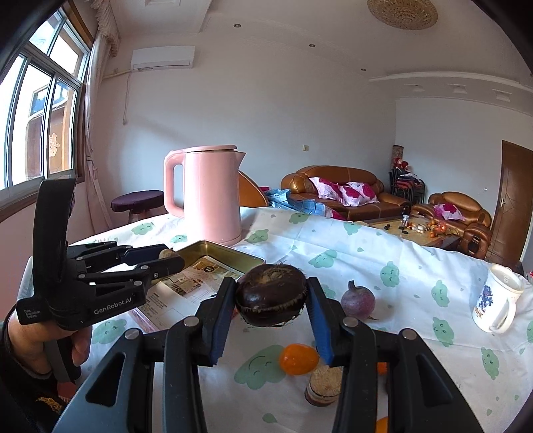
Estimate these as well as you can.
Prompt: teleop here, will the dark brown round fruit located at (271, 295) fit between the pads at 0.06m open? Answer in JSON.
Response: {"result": true}

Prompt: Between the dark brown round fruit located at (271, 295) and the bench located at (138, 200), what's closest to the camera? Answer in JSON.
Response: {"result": "dark brown round fruit"}

